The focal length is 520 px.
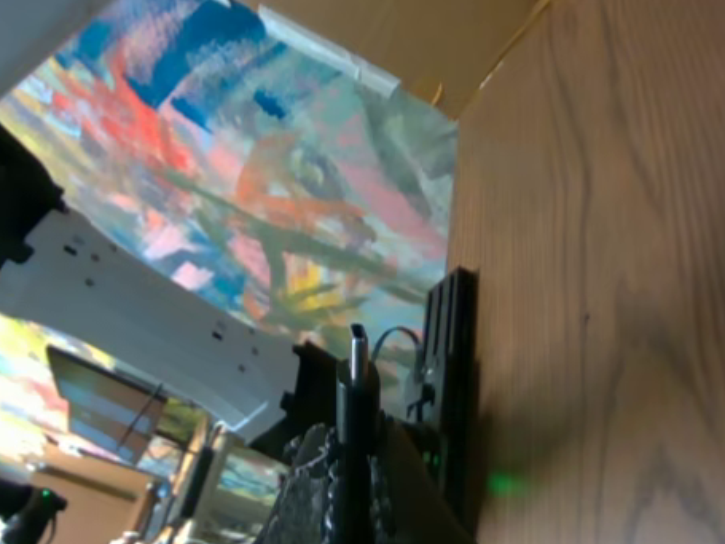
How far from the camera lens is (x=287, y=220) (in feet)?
3.685

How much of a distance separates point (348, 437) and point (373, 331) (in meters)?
1.335

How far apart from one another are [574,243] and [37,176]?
38.4 cm

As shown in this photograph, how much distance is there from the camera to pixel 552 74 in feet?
1.897

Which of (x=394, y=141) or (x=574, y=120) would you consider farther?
(x=394, y=141)

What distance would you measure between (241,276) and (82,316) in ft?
3.388

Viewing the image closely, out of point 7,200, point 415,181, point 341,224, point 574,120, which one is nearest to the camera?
point 7,200

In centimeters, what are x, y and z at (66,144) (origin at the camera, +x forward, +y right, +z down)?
(105.1, -62.2, -26.7)

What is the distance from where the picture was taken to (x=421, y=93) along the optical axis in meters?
0.805

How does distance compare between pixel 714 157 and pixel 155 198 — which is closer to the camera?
pixel 714 157

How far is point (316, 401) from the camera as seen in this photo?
374mm

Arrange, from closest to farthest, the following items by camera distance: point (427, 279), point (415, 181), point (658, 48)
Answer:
point (658, 48)
point (415, 181)
point (427, 279)

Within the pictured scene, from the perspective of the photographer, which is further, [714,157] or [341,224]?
[341,224]

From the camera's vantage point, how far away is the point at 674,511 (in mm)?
256

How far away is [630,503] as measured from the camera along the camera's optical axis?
0.280m

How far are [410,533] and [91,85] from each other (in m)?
1.063

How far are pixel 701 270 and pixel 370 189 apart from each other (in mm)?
749

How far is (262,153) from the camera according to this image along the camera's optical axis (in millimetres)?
985

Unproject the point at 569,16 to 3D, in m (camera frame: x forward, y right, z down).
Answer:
(0.596, 0.235, -0.291)

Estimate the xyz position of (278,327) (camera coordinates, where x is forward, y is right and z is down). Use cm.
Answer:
(150.0, -24.8, 16.3)

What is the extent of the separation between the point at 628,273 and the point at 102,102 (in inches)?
37.56

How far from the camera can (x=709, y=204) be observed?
0.313 meters

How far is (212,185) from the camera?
3.535 feet
